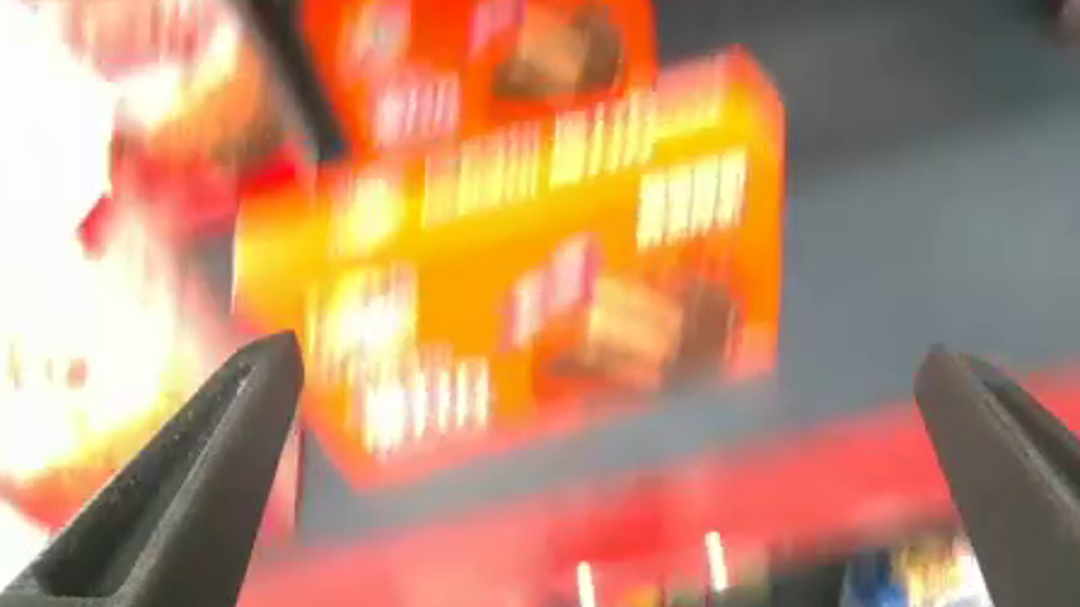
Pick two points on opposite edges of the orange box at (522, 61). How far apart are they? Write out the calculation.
Actual size: about 15.6 cm
Edges: (315, 61), (655, 61)
Apparent size = 655 - 315 = 340 px
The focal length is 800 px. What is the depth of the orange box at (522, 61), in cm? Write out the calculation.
Depth = focal length * actual size / apparent size = 800 * 15.6 / 340 = 36.7 cm
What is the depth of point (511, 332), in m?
0.21
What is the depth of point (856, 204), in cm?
29.9
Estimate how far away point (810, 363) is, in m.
0.25
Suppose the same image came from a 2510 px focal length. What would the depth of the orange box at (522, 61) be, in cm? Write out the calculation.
Depth = focal length * actual size / apparent size = 2510 * 15.6 / 340 = 115.2 cm
